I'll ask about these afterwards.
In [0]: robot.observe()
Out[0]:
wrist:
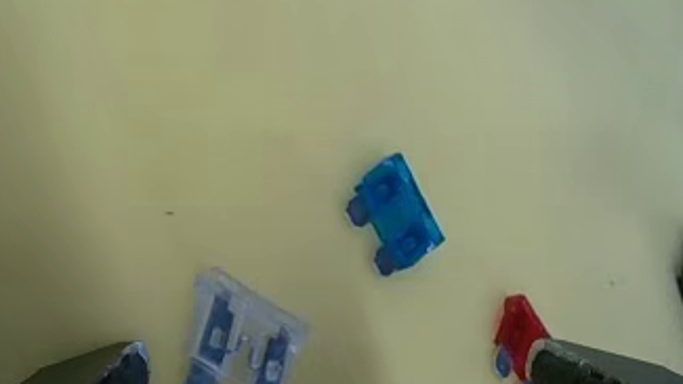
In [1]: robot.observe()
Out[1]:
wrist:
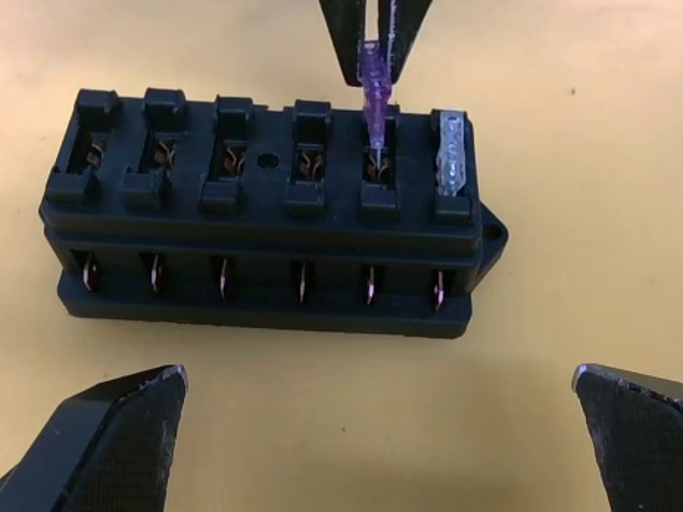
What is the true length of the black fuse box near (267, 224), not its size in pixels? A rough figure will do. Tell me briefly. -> Approximately 100 millimetres.
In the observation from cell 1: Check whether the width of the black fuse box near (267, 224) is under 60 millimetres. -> yes
